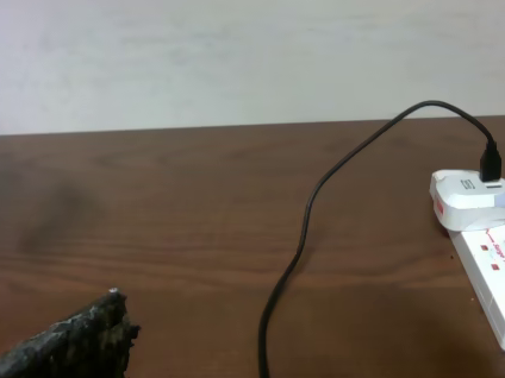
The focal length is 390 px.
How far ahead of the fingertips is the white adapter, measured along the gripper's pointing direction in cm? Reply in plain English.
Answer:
Around 19 cm forward.
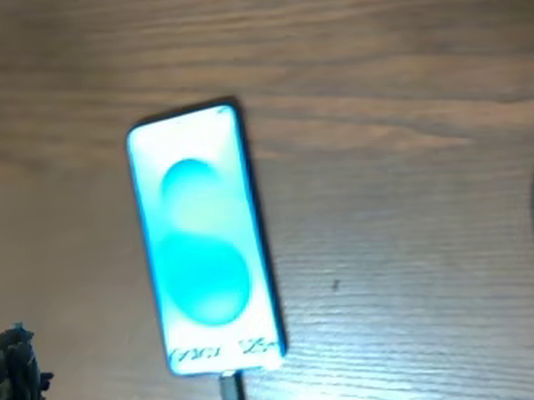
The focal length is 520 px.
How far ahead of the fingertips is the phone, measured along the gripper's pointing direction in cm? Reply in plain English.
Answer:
Around 19 cm forward.
